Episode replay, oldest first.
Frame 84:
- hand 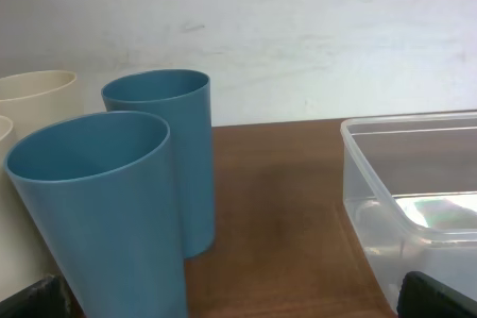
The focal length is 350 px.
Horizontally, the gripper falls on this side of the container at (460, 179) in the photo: left
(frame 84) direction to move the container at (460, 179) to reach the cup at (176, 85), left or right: left
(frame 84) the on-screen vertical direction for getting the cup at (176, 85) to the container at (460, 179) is down
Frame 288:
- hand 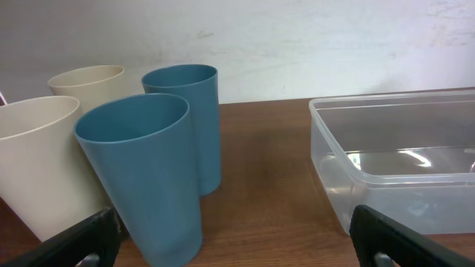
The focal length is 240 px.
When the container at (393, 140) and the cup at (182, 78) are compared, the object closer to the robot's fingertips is the cup.
